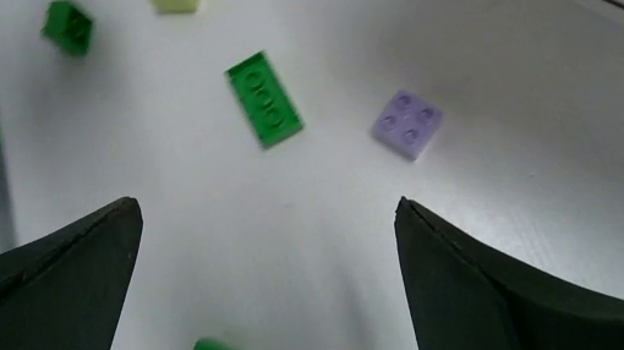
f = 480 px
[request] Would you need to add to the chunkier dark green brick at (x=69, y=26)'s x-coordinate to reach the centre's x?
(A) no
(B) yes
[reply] B
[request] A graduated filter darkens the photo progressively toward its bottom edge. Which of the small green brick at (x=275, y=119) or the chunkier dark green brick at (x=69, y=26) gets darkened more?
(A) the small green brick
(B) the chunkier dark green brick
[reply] A
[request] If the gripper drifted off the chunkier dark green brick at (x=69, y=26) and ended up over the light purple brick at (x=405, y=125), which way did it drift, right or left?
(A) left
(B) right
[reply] B
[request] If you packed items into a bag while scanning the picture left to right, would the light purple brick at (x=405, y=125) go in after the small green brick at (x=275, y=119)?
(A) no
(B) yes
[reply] B
